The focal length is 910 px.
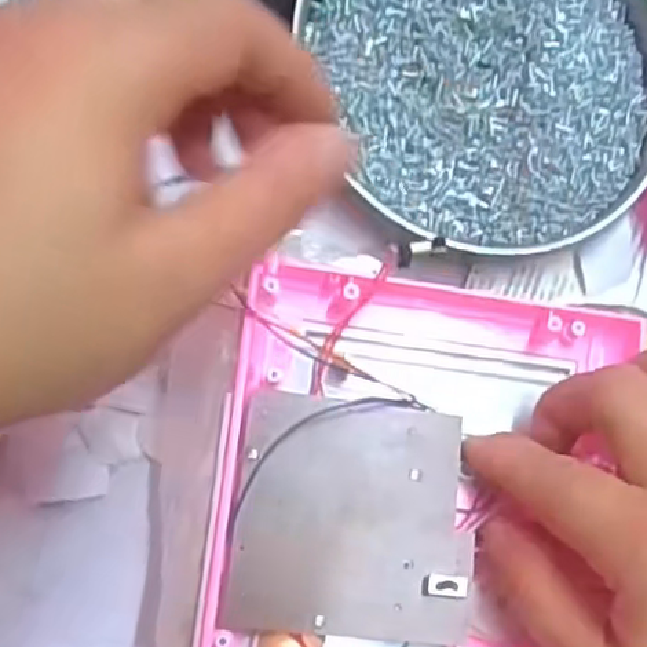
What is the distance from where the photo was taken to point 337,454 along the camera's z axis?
0.284m

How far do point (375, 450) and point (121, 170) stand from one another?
128mm

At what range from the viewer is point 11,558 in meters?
0.299

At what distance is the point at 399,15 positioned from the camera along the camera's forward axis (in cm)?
34.0

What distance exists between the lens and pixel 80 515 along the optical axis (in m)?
0.308

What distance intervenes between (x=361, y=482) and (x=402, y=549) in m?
0.025

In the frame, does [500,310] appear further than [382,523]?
Yes

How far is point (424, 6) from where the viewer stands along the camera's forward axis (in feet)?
1.115

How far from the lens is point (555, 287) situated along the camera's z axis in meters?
0.336

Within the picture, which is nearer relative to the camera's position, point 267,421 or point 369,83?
point 267,421

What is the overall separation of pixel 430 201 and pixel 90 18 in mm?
159

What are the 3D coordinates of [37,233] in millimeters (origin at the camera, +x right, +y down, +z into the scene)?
(-54, -17, 186)

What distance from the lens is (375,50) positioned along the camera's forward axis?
339 millimetres

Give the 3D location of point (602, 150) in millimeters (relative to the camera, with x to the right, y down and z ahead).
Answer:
(102, -63, 336)

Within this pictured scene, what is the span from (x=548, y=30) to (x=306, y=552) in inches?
8.04

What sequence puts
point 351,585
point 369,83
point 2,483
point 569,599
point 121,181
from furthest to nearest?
point 369,83, point 2,483, point 351,585, point 569,599, point 121,181

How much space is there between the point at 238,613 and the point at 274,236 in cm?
11.7

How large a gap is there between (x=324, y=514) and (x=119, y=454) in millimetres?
78

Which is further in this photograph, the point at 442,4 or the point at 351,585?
the point at 442,4

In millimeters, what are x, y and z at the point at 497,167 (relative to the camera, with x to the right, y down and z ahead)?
(63, -56, 334)

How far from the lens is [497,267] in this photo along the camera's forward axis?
334mm

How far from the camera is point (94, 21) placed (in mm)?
199

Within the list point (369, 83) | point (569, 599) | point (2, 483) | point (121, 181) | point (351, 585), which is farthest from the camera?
point (369, 83)
